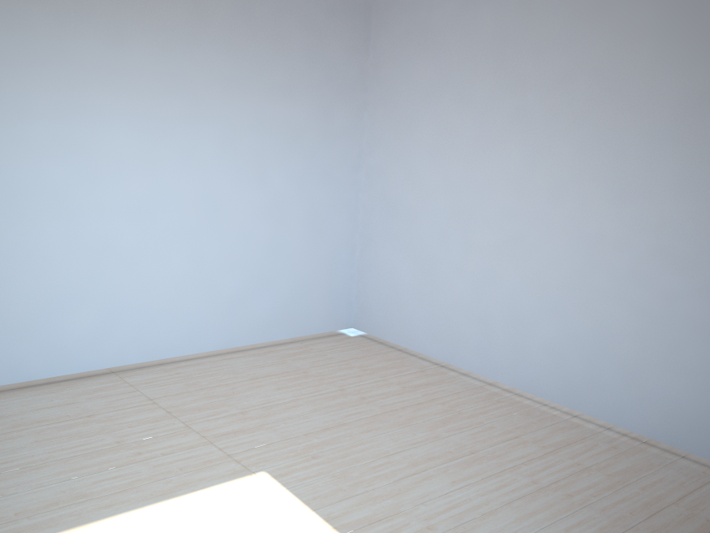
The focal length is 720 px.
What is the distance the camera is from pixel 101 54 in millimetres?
4791

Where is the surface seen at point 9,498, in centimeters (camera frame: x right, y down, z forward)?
(-166, 111, 341)

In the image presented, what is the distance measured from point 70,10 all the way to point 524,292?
142 inches

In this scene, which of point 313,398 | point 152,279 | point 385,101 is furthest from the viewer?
point 385,101

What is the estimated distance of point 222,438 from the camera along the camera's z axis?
13.9 ft

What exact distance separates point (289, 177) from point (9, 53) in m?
2.27

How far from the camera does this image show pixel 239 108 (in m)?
5.54

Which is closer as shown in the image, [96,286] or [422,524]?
[422,524]

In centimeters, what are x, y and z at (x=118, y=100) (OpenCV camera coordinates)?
(-161, -113, 492)

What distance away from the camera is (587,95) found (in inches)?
187

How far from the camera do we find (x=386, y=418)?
472 centimetres

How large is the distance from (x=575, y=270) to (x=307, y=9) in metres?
2.94

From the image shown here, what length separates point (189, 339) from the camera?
221 inches

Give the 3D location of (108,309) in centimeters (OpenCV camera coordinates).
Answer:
(-177, 31, 513)

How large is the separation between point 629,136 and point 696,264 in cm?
90

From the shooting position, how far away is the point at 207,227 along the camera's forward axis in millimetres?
5532

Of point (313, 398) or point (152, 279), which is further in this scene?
point (152, 279)

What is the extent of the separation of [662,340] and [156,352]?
355 cm

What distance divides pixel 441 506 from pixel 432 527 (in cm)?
22

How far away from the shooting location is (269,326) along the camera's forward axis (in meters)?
6.09

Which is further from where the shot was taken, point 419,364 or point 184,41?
point 419,364

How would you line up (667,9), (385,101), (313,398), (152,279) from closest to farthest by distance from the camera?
(667,9) < (313,398) < (152,279) < (385,101)

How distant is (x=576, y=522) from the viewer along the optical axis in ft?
11.6
